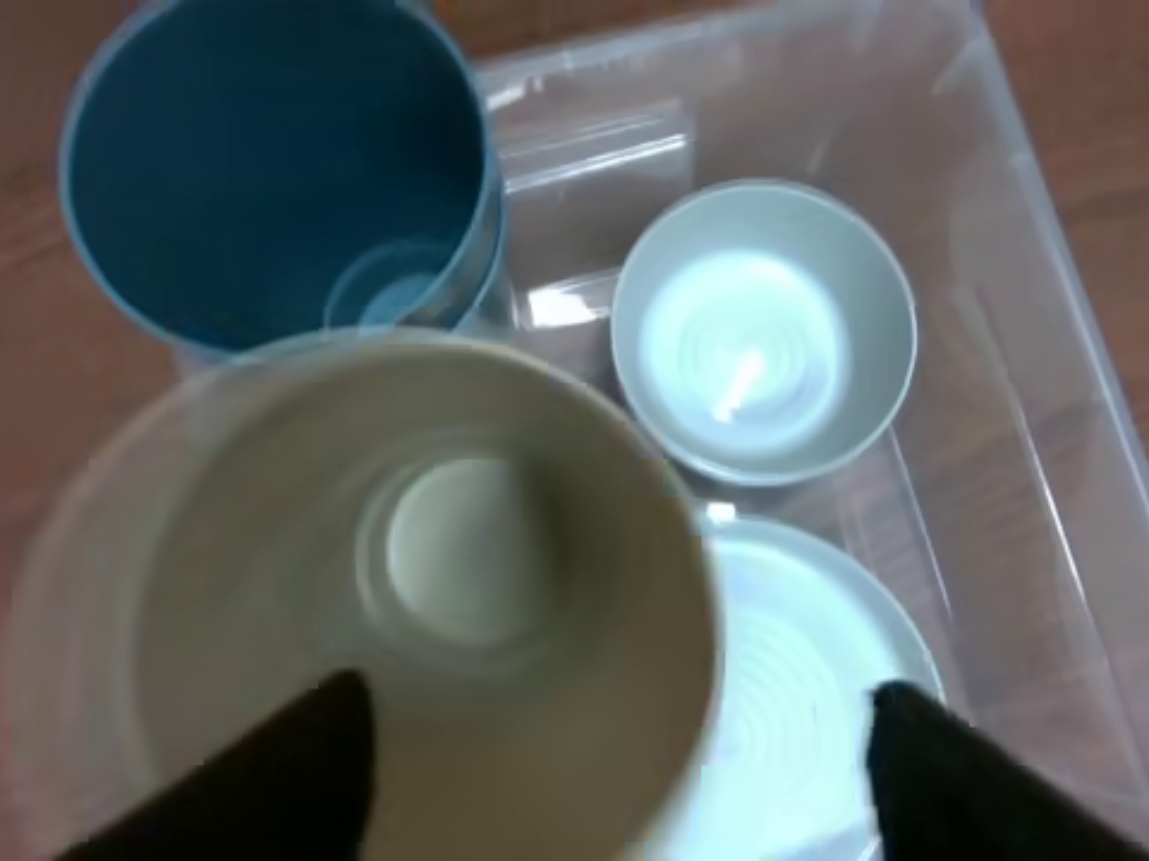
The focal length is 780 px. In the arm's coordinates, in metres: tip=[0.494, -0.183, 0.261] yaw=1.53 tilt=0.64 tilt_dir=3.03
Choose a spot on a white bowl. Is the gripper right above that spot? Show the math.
White bowl: at (764, 333)
Spot straight below the gripper: (594, 612)
Offset right in the picture ≈ 0.074 m
Offset up in the picture ≈ 0.123 m
Picture right, in the arm's axes = (cos(yaw), sin(yaw)) = (cos(1.53), sin(1.53)) = (0.041, 0.999)
Picture up, in the arm's axes = (-sin(yaw), cos(yaw)) = (-0.999, 0.041)
Move = offset right × picture right + offset up × picture up = 0.074 × (0.041, 0.999) + 0.123 × (-0.999, 0.041) = (-0.120, 0.079) m
Target = tip + move = (0.494, -0.183) + (-0.120, 0.079) = (0.374, -0.104) m
Length of the move = √((-0.120)² + 0.079²) = 0.144 m
Lined up (within 0.02 m)? 0.144 ≥ 0.02, so no
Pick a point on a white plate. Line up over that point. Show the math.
White plate: at (831, 658)
Spot straight below the gripper: (594, 612)
Offset right in the picture ≈ 0.103 m
Offset up in the picture ≈ -0.018 m
Picture right, in the arm's axes = (cos(yaw), sin(yaw)) = (cos(1.53), sin(1.53)) = (0.041, 0.999)
Picture up, in the arm's axes = (-sin(yaw), cos(yaw)) = (-0.999, 0.041)
Move = offset right × picture right + offset up × picture up = 0.103 × (0.041, 0.999) + (-0.018) × (-0.999, 0.041) = (0.022, 0.102) m
Target = tip + move = (0.494, -0.183) + (0.022, 0.102) = (0.516, -0.081) m
Length of the move = √(0.022² + 0.102²) = 0.104 m
Lined up to begin with (within 0.02 m)? 0.104 ≥ 0.02, so no
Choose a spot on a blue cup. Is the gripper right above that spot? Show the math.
Blue cup: at (281, 178)
Spot straight below the gripper: (594, 612)
Offset right in the picture ≈ -0.092 m
Offset up in the picture ≈ 0.126 m
Picture right, in the arm's axes = (cos(yaw), sin(yaw)) = (cos(1.53), sin(1.53)) = (0.041, 0.999)
Picture up, in the arm's axes = (-sin(yaw), cos(yaw)) = (-0.999, 0.041)
Move = offset right × picture right + offset up × picture up = -0.092 × (0.041, 0.999) + 0.126 × (-0.999, 0.041) = (-0.130, -0.087) m
Target = tip + move = (0.494, -0.183) + (-0.130, -0.087) = (0.364, -0.270) m
Length of the move = √((-0.130)² + (-0.087)²) = 0.156 m
Lined up (within 0.02 m)? 0.156 ≥ 0.02, so no
